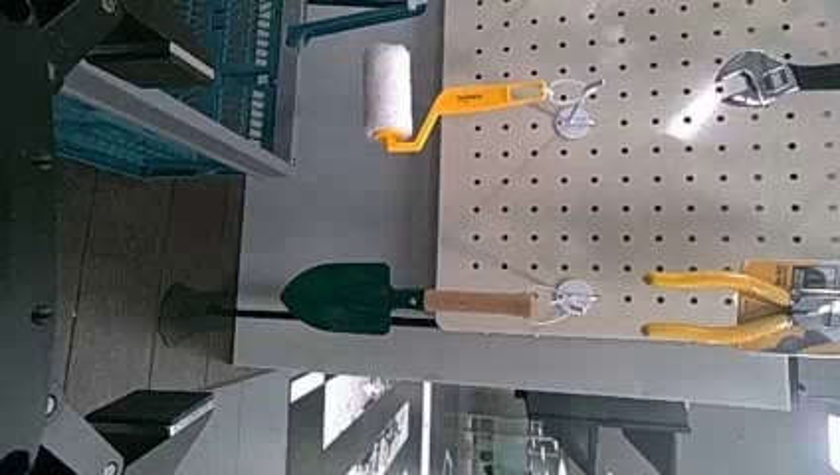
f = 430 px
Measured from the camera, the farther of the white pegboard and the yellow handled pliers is the white pegboard.
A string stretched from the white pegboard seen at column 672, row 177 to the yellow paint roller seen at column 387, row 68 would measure 0.287 m.
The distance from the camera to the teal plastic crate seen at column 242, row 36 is 0.385 m.
